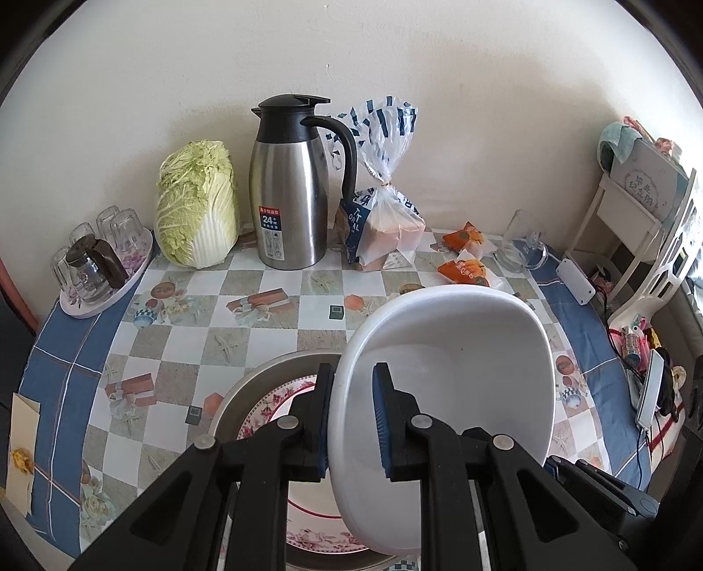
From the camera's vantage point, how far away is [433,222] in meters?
0.556

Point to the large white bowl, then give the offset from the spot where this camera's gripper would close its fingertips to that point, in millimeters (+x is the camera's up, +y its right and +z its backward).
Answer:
(462, 352), offset (8, 60, -4)

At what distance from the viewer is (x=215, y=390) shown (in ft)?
0.943

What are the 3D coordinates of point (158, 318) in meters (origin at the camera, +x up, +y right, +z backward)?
(-0.026, -0.299, -0.343)

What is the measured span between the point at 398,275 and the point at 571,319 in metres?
0.382

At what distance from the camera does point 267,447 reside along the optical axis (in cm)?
6.5

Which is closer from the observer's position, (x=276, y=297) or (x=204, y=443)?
(x=204, y=443)

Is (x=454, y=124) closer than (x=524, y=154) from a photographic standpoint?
Yes

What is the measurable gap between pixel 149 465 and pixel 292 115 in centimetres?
46.4

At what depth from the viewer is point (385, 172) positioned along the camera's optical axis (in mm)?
344

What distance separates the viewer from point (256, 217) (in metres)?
0.377

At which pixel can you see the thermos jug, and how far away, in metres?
[290,189], 0.341 metres

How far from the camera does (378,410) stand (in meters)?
0.089

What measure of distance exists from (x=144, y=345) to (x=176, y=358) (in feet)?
0.221

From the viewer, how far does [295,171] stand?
32.8cm

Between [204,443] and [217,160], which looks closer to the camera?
[204,443]

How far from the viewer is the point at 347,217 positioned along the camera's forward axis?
1.348ft

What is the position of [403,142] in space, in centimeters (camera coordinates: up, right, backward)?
(21.5, 7.1, -31.4)

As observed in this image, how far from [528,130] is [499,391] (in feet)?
1.815
